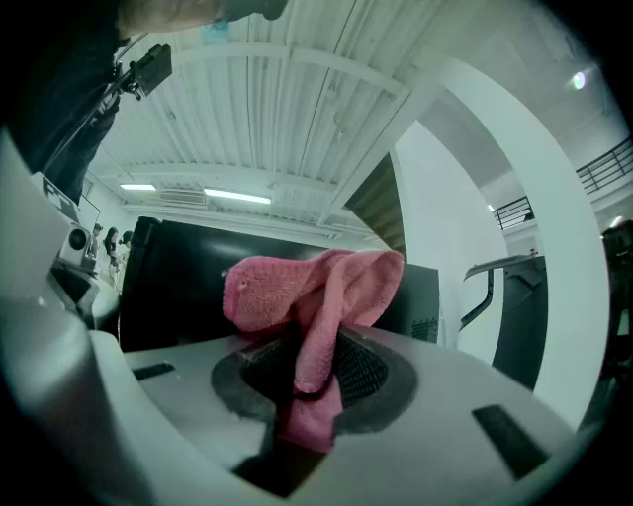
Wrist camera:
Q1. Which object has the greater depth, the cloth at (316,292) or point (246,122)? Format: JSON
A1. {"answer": "point (246,122)"}

